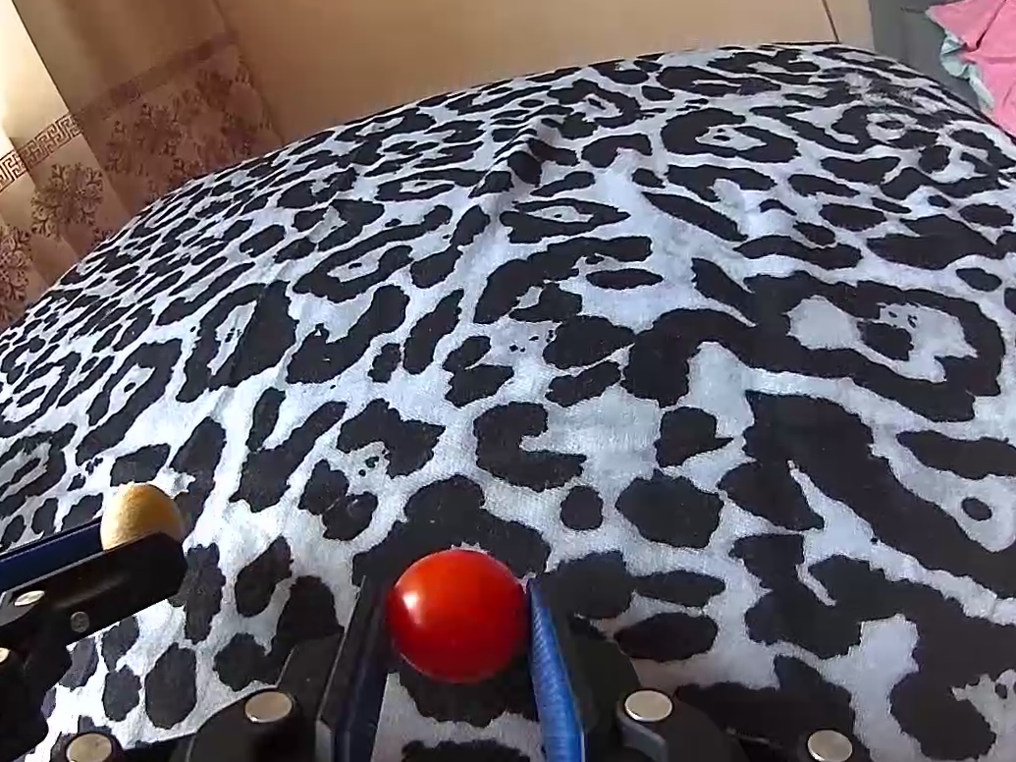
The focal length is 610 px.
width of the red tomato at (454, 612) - 0.03 m.
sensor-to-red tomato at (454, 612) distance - 0.11 m.
